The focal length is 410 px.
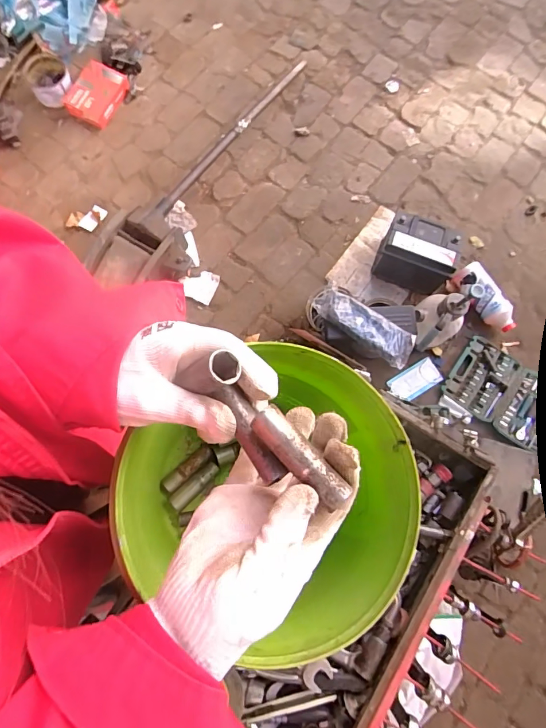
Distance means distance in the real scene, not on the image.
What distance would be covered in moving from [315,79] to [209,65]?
0.412 metres

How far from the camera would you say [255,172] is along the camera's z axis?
1.506m

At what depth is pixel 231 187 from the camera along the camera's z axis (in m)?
1.498

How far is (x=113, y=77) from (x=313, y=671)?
72.79 inches

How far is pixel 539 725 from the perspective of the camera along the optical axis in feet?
3.466

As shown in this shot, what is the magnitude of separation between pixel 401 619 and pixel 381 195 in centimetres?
135.8

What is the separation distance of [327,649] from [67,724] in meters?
0.183

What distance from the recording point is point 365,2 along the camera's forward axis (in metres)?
1.691

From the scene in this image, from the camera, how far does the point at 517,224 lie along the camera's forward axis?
1463mm

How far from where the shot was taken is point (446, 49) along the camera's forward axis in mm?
1649

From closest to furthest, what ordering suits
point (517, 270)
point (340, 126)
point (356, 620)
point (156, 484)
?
point (356, 620), point (156, 484), point (517, 270), point (340, 126)

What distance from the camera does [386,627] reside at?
562mm

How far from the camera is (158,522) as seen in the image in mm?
534

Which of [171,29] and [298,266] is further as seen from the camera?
[171,29]

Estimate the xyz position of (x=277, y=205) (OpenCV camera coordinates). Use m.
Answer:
(0.017, -0.566, 1.471)

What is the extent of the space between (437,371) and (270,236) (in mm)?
719

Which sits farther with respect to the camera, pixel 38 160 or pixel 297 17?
pixel 297 17

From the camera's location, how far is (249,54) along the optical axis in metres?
1.619

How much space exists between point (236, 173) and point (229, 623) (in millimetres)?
1534

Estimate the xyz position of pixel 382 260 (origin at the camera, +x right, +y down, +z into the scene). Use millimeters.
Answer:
(353, -332, 1323)

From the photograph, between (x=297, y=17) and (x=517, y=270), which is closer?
(x=517, y=270)

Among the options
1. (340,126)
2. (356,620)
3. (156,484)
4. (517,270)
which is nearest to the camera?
(356,620)

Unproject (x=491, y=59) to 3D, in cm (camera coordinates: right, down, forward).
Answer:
(86.5, -120.3, 162.8)
